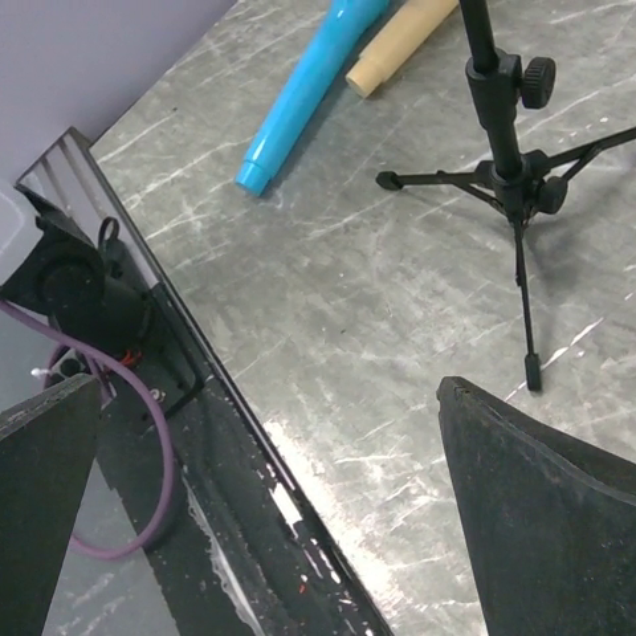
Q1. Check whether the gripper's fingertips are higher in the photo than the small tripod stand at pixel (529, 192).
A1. No

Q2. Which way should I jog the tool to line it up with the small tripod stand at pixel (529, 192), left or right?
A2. Right

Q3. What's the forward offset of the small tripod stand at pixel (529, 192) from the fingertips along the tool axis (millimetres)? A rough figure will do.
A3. 186 millimeters

